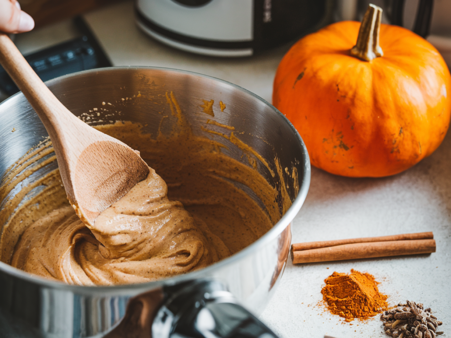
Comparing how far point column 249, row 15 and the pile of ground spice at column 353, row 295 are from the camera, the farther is point column 249, row 15.
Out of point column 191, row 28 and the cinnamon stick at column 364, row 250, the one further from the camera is point column 191, row 28.
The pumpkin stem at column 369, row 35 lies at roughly 42.6 cm from the camera.
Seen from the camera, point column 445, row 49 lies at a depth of 49.1 cm.
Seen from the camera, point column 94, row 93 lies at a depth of 39.6 cm.
